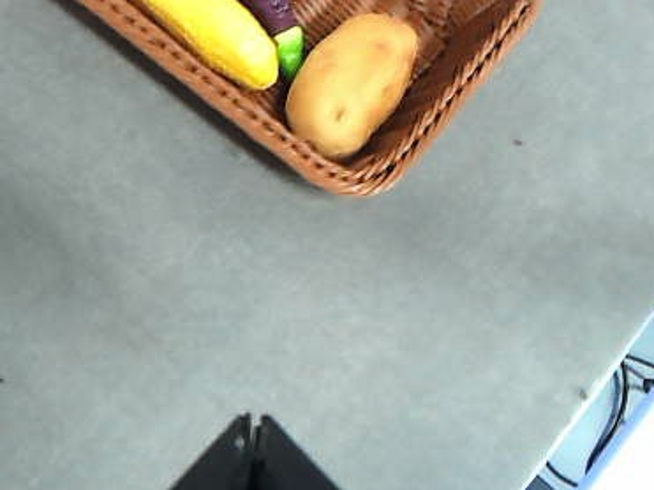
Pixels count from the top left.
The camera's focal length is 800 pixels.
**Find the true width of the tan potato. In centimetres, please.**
6.0cm.

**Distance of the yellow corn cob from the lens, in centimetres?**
46.0cm.

